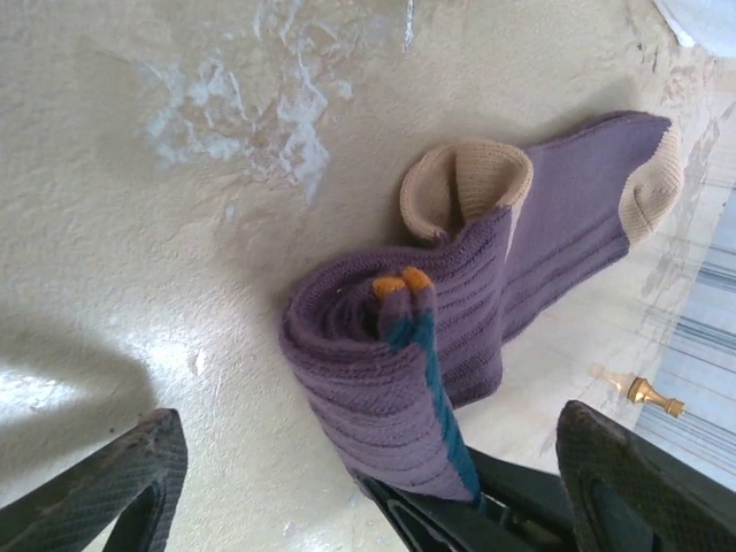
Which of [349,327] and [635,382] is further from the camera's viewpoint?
[635,382]

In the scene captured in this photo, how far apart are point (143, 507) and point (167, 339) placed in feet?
0.11

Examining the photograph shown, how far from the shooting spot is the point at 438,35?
0.397 ft

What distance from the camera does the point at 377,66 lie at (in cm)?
11.1

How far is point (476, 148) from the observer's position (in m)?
0.13

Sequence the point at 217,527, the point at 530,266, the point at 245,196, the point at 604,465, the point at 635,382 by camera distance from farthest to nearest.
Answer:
1. the point at 635,382
2. the point at 530,266
3. the point at 217,527
4. the point at 245,196
5. the point at 604,465

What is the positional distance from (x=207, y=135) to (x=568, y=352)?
0.884 feet

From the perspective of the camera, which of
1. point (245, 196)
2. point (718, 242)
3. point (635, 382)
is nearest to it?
point (245, 196)

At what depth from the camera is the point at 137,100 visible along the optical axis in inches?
3.09

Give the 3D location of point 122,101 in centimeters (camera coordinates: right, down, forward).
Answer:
(-4.2, -3.0, 7.7)

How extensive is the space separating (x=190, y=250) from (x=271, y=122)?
0.107 ft

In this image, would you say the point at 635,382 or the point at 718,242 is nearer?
the point at 635,382

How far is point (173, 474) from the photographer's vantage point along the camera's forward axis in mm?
90

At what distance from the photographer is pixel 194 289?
0.10m

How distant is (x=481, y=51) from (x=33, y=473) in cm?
15.4

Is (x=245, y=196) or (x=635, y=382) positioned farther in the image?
(x=635, y=382)

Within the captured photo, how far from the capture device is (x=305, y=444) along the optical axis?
0.14m

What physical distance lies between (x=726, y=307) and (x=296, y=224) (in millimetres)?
619

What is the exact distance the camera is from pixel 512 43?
0.14m

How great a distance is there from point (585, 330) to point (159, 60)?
0.30 meters

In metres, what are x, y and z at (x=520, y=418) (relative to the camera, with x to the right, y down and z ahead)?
(0.094, 0.087, 0.268)

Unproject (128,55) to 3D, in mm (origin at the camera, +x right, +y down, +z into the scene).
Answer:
(-40, -37, 75)

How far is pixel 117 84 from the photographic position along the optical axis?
76 millimetres
